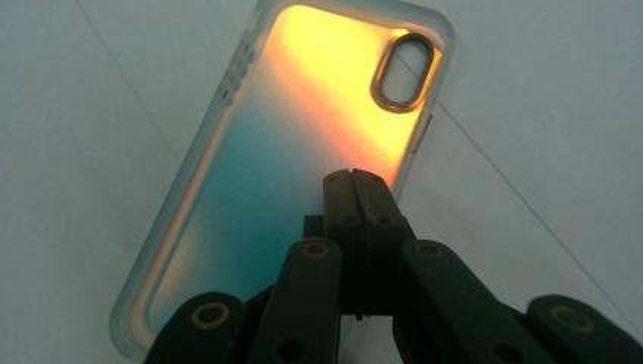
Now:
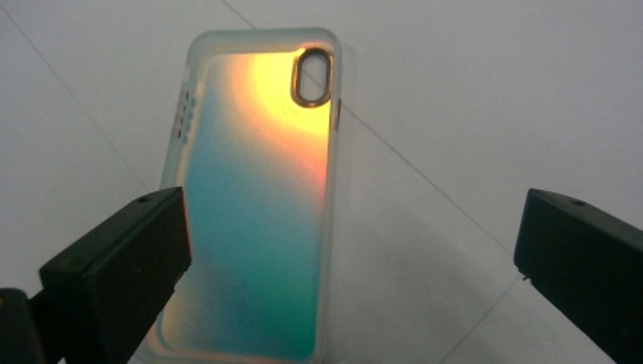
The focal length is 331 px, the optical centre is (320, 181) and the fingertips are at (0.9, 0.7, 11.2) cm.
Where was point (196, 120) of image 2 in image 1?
[248, 80]
